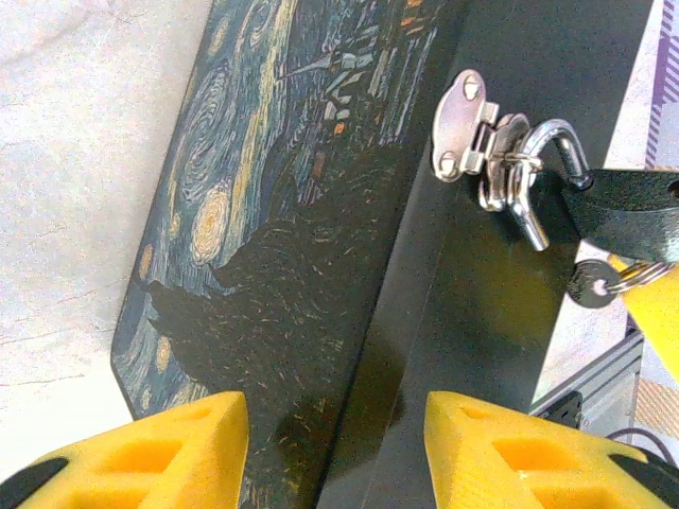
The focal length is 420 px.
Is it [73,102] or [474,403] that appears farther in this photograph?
[73,102]

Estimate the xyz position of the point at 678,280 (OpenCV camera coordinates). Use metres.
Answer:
(0.099, 0.007, 0.118)

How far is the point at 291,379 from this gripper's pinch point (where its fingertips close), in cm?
1.3

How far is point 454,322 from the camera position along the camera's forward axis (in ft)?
0.317

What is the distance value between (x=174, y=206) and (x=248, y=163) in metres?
0.070

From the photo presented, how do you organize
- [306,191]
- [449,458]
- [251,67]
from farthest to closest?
[251,67]
[306,191]
[449,458]

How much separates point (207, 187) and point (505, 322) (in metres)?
0.116

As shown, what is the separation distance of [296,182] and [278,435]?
0.202 feet

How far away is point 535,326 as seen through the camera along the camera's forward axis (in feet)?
0.399

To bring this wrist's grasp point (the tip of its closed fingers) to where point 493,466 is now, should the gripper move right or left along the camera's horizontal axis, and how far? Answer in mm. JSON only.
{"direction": "right", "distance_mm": 23}

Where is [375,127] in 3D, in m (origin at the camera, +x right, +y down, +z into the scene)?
(0.009, -0.027, 0.089)

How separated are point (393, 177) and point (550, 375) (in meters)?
0.533

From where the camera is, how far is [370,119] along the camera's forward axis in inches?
3.57

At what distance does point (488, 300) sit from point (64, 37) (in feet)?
0.699

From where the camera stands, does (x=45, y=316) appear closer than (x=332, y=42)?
No

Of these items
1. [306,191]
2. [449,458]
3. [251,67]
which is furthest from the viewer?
[251,67]

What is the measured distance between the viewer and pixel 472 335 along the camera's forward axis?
0.336ft

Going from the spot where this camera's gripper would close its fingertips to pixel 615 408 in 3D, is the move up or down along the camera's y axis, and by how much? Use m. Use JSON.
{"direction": "down", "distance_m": 0.212}

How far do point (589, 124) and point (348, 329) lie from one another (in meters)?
0.095

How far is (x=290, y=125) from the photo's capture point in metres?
0.118

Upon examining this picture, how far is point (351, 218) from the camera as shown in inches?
3.51

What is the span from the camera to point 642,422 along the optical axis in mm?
702

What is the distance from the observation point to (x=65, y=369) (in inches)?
8.33

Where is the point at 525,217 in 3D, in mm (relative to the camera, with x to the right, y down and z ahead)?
(44, -9, 95)

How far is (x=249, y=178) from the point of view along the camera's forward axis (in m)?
0.133

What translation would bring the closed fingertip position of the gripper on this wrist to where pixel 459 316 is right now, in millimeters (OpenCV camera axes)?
(29, -21, 5)

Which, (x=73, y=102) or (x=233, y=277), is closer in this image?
(x=233, y=277)
